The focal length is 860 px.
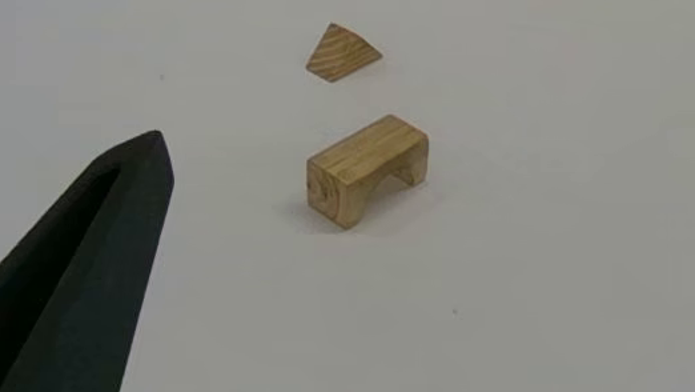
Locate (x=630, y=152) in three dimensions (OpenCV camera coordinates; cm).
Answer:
(16.4, -2.5, 48.0)

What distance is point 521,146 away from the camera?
487 mm

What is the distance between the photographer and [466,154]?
480 mm

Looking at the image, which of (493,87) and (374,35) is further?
(374,35)

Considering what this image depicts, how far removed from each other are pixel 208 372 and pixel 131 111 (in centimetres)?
20.3

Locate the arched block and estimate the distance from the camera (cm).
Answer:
(365, 170), 42.1 cm

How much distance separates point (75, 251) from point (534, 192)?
37.7 cm

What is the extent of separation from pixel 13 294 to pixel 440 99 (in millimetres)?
447

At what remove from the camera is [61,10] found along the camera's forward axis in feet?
2.007

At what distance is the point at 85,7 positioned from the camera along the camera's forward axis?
0.612 meters

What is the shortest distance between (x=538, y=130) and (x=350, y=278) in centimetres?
16.5

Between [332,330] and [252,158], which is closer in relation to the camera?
[332,330]

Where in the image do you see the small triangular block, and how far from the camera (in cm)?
[342, 54], 55.2 cm

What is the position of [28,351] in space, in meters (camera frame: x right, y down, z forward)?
(-0.030, 0.015, 0.085)

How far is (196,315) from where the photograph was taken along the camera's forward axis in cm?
38.9

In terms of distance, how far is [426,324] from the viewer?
0.382m

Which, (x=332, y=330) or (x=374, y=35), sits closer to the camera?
(x=332, y=330)

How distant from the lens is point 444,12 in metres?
0.610

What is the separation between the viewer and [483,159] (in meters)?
0.476
